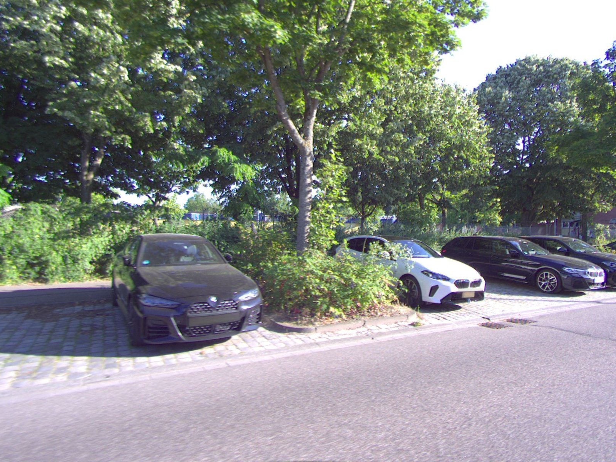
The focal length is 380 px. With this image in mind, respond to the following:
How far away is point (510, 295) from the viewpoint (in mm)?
9863

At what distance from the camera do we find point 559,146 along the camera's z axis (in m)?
17.0

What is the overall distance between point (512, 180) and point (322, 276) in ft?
72.8

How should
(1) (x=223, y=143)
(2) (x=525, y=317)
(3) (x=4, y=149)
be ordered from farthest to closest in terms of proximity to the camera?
(3) (x=4, y=149), (1) (x=223, y=143), (2) (x=525, y=317)

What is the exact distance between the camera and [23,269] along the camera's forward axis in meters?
9.74

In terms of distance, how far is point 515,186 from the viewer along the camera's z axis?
25.0 m

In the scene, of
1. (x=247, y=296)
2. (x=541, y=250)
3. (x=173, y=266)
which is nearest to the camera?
(x=247, y=296)

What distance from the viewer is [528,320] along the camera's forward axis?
7.25 metres

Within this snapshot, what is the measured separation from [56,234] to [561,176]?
28.6 meters

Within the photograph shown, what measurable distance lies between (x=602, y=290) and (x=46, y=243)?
15.7 metres

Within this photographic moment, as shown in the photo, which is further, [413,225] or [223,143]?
[413,225]

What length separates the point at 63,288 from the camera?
8.75 meters

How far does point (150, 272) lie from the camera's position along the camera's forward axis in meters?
6.48

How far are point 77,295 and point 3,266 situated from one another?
2.94 meters

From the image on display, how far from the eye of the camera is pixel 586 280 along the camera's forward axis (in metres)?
10.5

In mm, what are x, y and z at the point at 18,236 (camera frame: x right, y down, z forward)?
(-7860, 142, 10296)

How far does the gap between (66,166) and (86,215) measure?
677 centimetres

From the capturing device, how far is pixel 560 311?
816 cm

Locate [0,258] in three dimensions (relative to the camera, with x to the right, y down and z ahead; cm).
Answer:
(-841, 72, 1036)

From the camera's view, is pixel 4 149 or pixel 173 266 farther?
pixel 4 149

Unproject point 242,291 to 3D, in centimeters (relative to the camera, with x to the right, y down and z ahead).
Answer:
(-97, 86, 562)

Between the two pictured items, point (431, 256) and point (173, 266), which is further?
point (431, 256)

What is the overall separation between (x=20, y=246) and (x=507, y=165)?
24588 mm
